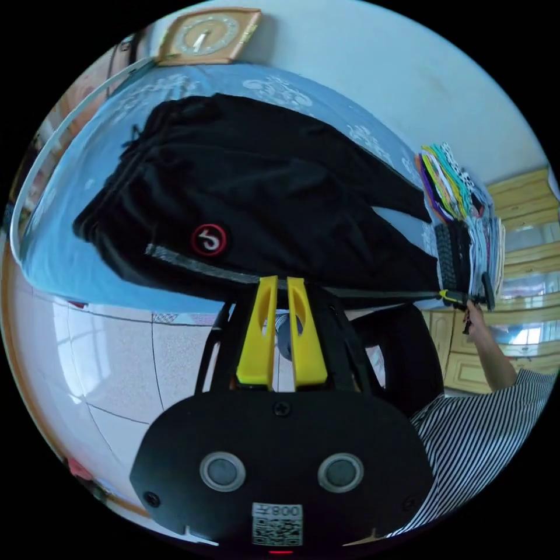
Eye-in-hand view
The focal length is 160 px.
What's the camera depth reading for point x=394, y=284? Report lengths in centimeters. No need to be exact. Write numbers in words. fifty-three centimetres
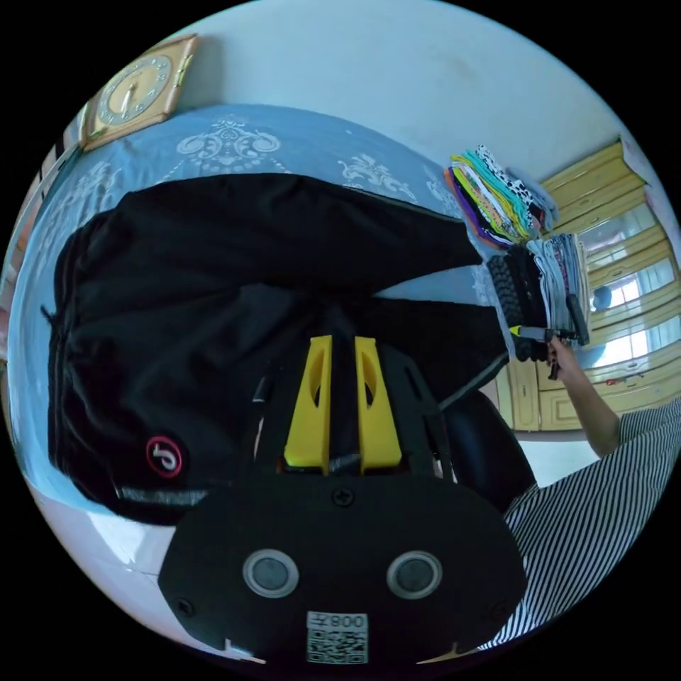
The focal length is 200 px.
What's the camera depth reading for point x=266, y=309? Report lengths in centimeters. No need to be exact. Write numbers in words. thirty-three centimetres
